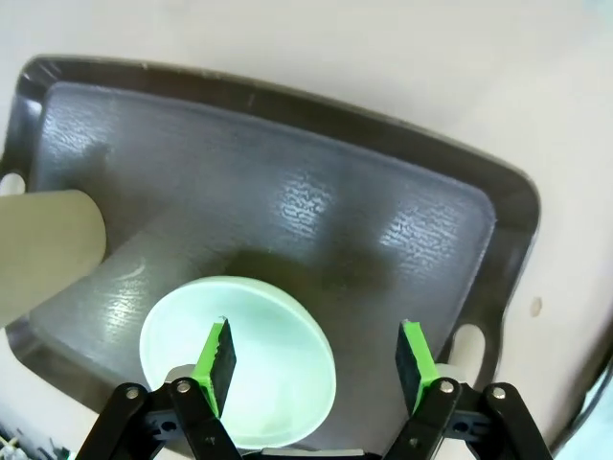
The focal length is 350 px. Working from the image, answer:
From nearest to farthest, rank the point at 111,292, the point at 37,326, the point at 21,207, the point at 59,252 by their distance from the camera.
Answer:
the point at 21,207 < the point at 59,252 < the point at 111,292 < the point at 37,326

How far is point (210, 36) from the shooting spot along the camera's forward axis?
19.6cm

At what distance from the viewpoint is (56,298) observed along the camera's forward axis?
24.9 centimetres

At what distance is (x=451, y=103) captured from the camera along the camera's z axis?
0.19 m

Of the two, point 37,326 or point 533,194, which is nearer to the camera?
point 533,194

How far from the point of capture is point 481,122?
7.51 inches

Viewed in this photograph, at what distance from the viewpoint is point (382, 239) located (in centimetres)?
21.0

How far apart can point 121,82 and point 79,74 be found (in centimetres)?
4.0

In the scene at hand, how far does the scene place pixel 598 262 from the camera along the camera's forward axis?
199 millimetres

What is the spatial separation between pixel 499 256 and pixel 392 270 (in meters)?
0.07

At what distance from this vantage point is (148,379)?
0.18 meters

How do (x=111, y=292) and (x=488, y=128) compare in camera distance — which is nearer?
(x=488, y=128)

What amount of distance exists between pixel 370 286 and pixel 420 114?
0.363 ft

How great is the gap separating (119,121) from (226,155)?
0.286ft

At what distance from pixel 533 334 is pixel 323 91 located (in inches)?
8.93

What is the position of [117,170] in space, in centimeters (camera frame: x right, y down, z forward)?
(-13.4, -4.7, 21.8)

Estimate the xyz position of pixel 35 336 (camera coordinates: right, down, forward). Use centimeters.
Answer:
(-27.4, 10.0, 26.5)

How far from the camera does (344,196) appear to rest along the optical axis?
0.21 metres

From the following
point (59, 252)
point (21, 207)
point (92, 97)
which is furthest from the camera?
point (92, 97)

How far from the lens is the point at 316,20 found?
0.617 feet

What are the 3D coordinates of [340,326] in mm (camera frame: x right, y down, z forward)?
(21, 59, 225)

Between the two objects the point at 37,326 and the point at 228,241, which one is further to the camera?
the point at 37,326

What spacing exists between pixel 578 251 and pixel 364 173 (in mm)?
170
